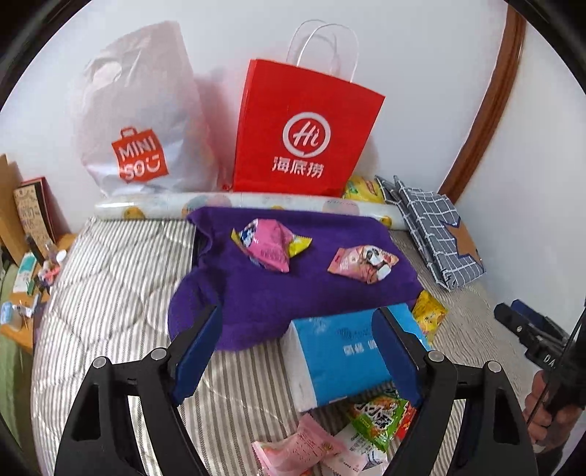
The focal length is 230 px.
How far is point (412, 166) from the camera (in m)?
0.583
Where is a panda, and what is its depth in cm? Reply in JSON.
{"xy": [363, 264], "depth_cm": 32.0}
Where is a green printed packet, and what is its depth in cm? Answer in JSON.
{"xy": [379, 414], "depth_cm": 15.7}
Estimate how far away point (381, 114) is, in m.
0.450
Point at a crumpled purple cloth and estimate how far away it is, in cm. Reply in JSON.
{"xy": [293, 289], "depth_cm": 30.2}
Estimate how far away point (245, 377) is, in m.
0.203
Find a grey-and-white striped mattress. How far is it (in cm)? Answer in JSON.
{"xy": [121, 293], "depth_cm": 22.2}
